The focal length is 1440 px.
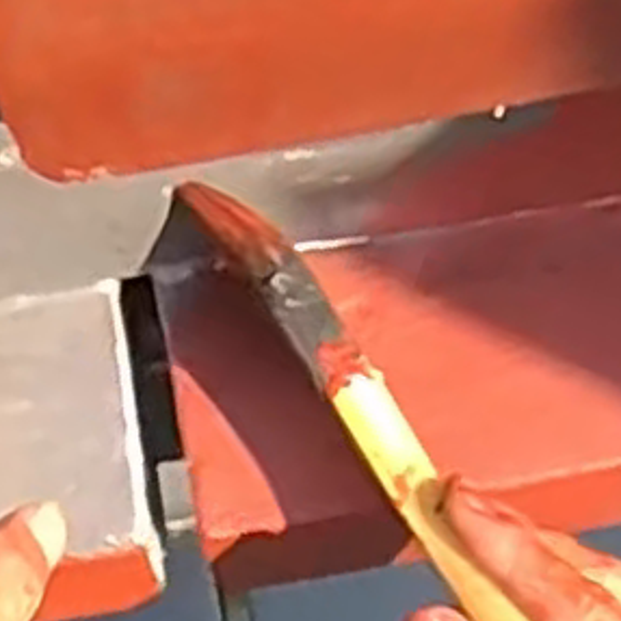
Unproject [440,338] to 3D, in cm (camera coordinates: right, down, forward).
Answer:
(3.9, 0.9, 43.3)

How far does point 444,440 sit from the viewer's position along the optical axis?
0.42 meters

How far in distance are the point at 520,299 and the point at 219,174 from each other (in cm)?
10.3

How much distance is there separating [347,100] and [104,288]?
242 millimetres

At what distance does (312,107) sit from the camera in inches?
8.40

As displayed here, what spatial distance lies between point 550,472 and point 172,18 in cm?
25.8

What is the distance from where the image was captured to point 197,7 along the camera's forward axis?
0.614 feet

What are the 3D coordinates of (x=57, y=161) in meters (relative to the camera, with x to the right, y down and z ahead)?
(-0.037, -0.022, 0.215)

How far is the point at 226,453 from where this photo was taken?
41.7 cm

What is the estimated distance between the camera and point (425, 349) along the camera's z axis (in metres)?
0.43

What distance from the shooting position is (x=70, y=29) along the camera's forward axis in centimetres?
18.7

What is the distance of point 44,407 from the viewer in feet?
1.41

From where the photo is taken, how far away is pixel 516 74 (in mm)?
214

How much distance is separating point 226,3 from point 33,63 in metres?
0.03

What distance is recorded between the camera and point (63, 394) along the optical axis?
16.96 inches

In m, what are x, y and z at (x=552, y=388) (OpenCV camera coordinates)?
(0.073, 0.023, 0.429)
